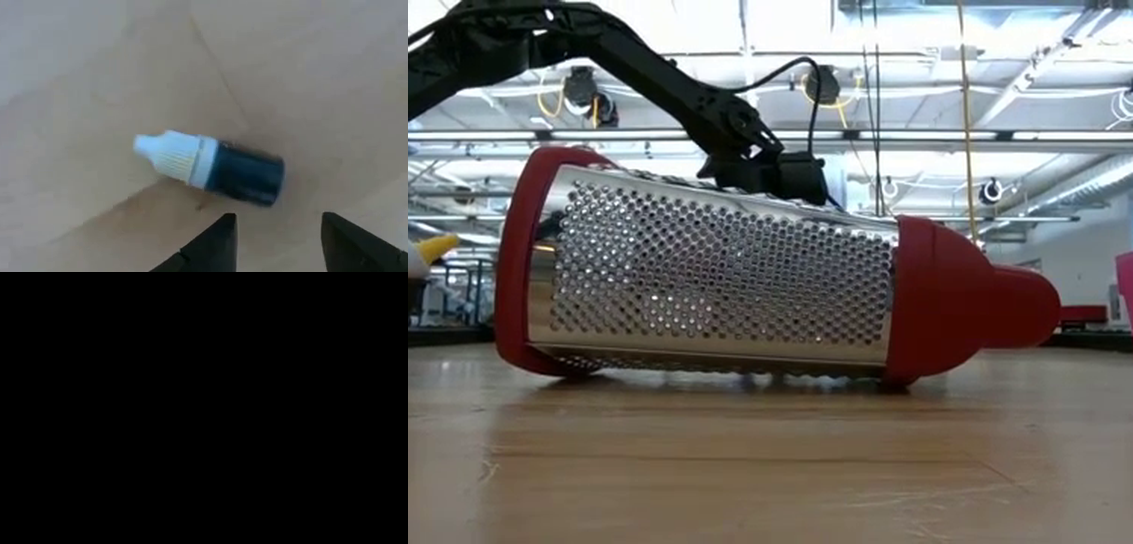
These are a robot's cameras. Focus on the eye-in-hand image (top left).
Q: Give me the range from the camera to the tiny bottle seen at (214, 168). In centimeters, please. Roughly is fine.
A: It's 10 centimeters away.
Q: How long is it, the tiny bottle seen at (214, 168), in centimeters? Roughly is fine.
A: Roughly 5 centimeters.
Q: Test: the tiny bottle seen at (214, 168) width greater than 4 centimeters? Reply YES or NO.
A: NO.
